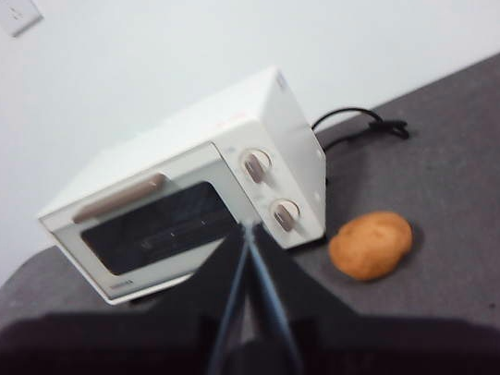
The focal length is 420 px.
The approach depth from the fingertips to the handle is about 334 mm.
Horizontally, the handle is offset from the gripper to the left.
